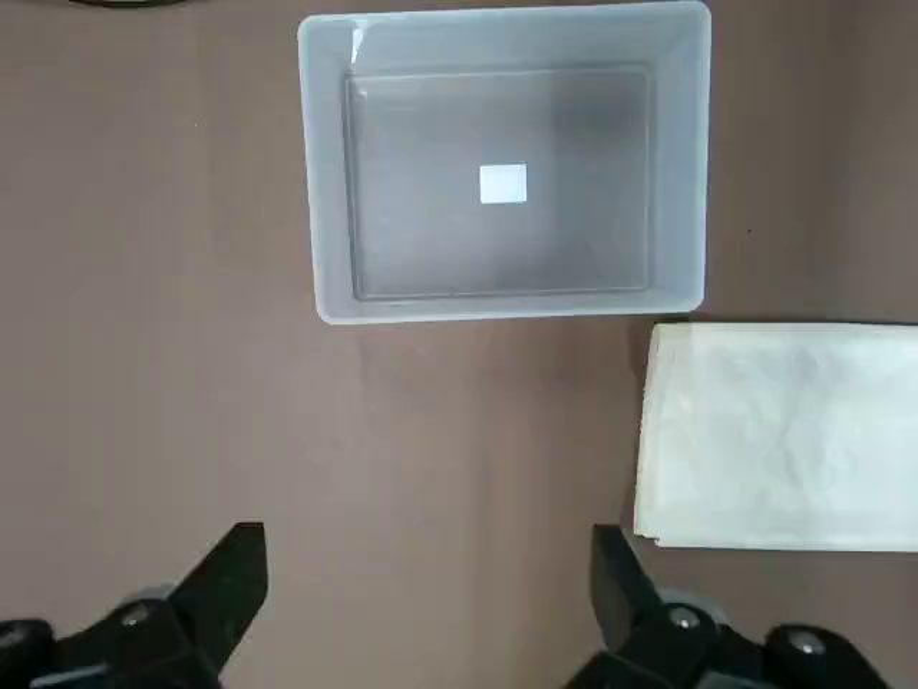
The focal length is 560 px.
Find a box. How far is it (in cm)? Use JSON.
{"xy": [327, 188], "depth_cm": 49.0}
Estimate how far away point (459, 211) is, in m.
0.55
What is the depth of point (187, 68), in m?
0.54
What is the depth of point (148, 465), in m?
0.59
